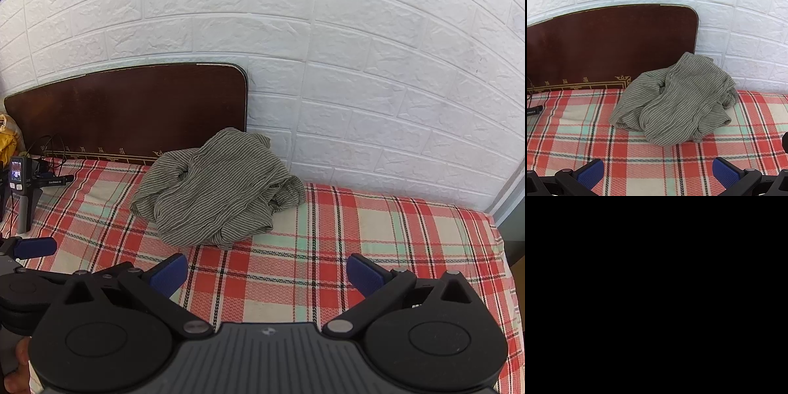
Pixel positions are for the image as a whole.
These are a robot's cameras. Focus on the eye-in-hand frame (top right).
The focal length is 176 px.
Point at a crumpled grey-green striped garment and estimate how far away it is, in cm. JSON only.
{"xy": [675, 105], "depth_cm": 35.6}
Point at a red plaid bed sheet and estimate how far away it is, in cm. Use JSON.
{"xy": [652, 160], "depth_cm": 35.7}
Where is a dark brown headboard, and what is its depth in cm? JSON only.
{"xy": [587, 52], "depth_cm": 40.6}
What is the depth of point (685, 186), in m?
0.322
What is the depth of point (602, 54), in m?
0.412
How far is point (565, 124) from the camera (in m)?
0.409
